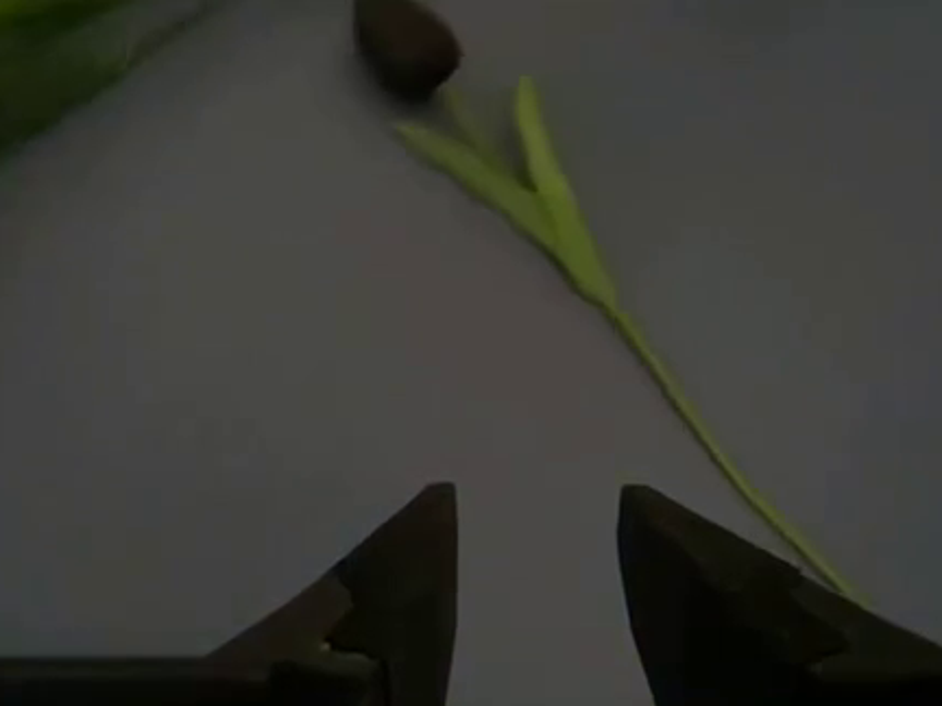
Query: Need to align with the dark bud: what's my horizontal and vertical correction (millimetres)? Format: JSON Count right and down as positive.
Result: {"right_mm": -37, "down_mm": -90}
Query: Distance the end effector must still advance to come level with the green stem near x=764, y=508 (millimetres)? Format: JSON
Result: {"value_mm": 166}
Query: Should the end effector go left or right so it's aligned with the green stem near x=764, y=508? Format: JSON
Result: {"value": "right"}
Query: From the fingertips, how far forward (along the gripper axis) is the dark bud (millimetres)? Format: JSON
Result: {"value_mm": 204}
